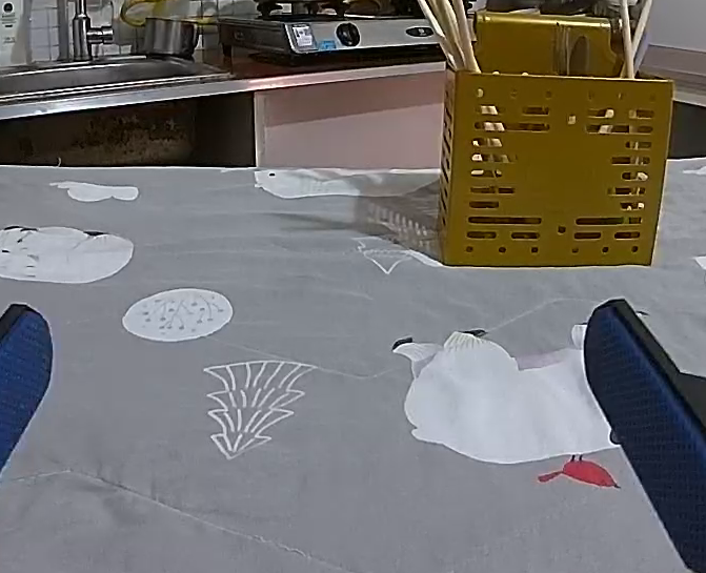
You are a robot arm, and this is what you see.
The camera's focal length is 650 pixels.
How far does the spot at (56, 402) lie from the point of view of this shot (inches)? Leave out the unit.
10.9
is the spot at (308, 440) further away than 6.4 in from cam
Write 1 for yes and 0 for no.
1
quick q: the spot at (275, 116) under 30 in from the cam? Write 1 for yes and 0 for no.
0
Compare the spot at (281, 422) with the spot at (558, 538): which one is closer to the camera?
spot at (558, 538)
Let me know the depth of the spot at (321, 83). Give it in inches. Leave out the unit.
47.3
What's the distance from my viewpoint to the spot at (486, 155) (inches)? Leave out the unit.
15.9
